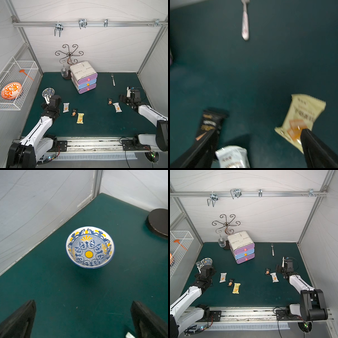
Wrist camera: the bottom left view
From the fingertips, the distance to the patterned bowl at (90, 247) comes to 21.2 centimeters.
